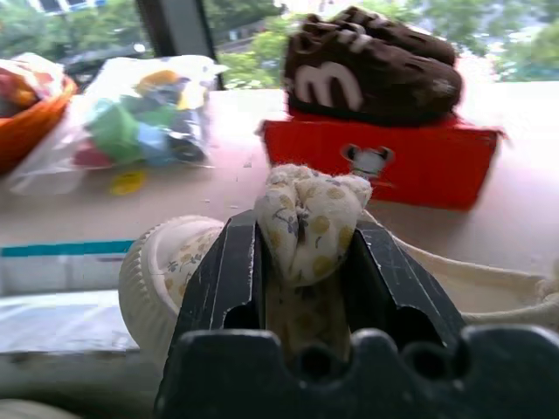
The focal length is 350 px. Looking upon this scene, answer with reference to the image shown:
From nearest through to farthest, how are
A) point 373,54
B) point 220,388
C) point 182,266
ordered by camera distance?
point 220,388 < point 182,266 < point 373,54

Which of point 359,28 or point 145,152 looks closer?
point 359,28

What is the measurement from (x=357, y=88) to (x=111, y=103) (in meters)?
0.31

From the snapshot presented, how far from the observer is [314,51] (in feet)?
0.96

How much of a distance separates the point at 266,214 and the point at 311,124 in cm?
24.9

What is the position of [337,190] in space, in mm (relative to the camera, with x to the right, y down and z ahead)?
(15, -5, 86)

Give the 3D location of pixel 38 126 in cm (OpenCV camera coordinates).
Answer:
(-32.7, -11.5, 47.2)

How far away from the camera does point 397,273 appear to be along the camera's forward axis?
6.7 centimetres

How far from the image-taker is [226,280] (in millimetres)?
66

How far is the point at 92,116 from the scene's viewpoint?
1.364 feet

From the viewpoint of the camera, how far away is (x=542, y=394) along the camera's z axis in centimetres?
5.2

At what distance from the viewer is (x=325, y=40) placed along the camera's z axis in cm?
28.8

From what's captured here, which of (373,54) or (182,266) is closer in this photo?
(182,266)

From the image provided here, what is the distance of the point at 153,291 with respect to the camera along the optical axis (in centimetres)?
12.5

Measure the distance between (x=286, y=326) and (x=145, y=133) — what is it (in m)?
0.39

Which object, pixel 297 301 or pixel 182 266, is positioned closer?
pixel 297 301

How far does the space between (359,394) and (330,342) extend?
2.8cm

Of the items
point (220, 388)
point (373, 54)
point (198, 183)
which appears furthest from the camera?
point (198, 183)

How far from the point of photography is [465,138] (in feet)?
0.89

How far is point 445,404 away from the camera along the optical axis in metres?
0.05

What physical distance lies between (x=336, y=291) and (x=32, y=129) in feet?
1.75

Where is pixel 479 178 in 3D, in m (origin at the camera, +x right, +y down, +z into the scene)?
(0.171, -0.026, 0.287)

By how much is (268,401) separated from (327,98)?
11.29 inches
